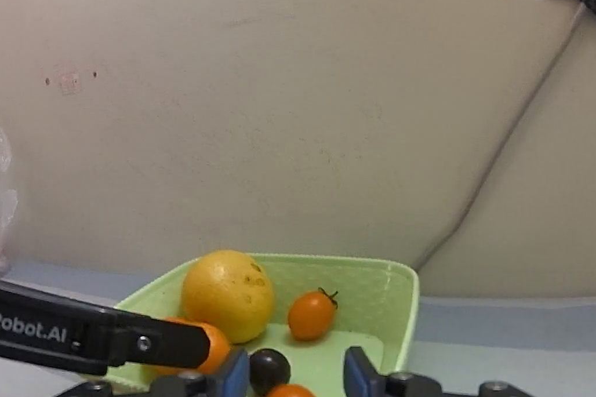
**Measure the width of the orange tomato seen at 311,316 from the image. Tell me briefly.**
Just about 3.1 centimeters.

**distance from camera to the light green basket? Tell me briefly.**
Somewhere near 29.2 centimeters.

